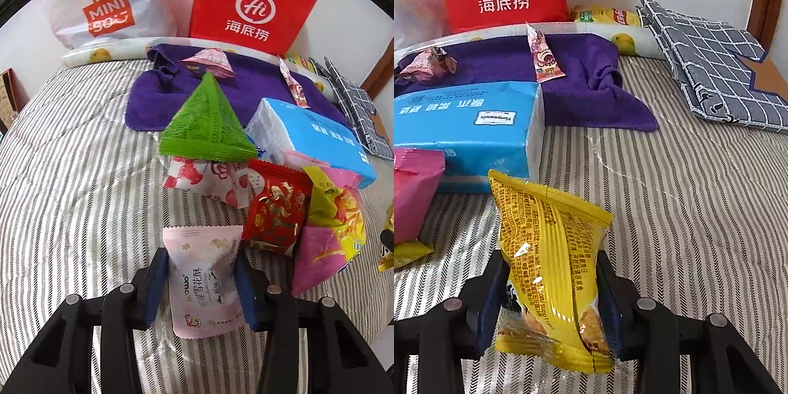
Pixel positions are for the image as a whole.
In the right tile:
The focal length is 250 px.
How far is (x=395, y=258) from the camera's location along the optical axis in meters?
0.118

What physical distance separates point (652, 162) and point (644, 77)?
7.38 inches

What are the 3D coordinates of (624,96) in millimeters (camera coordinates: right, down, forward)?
(36, -99, 233)

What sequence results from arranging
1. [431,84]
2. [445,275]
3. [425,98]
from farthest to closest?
1. [431,84]
2. [425,98]
3. [445,275]

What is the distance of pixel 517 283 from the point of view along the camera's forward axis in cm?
8.8

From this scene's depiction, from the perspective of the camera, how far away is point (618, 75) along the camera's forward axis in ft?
0.855

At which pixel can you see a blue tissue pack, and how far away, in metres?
(455, 131), 0.144 metres

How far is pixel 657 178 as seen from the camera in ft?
0.694

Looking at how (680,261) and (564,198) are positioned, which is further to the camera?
(680,261)

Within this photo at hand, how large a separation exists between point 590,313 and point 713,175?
0.191 m

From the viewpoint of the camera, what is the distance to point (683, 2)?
0.409m

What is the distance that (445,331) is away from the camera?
0.191ft

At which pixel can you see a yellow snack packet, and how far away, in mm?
[553,269], 87 mm

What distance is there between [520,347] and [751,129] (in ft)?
1.180

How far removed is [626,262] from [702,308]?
0.212 feet

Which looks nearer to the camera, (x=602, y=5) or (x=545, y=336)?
(x=545, y=336)

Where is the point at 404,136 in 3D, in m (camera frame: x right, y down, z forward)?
(-0.131, -0.044, 0.138)

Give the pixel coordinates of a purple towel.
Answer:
(593, 91)

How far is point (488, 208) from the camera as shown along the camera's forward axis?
0.177 metres

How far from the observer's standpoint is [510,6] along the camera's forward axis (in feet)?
1.077
